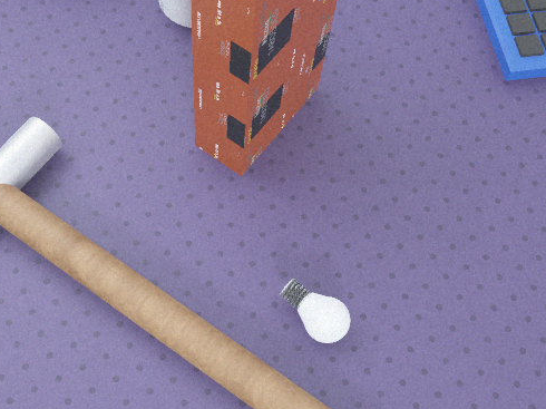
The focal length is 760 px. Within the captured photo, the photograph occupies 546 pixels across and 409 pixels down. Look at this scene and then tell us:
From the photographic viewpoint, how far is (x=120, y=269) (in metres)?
0.439

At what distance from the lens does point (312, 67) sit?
0.494m

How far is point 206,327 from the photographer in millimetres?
428

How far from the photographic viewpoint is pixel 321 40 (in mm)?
476

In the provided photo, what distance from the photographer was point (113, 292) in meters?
0.433

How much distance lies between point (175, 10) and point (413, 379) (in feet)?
0.966

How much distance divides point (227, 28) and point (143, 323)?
0.172m

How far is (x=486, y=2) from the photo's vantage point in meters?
0.564

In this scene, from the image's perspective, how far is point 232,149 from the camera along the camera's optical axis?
0.478 metres

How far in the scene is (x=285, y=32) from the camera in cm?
41.1

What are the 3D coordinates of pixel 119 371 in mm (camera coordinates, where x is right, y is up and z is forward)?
(-89, -97, 435)

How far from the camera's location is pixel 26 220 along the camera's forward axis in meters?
0.446

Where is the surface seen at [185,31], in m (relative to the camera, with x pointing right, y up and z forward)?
(-0.064, 0.125, 0.550)

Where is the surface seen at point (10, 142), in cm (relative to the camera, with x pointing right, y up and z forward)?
(-16.6, 3.9, 47.0)
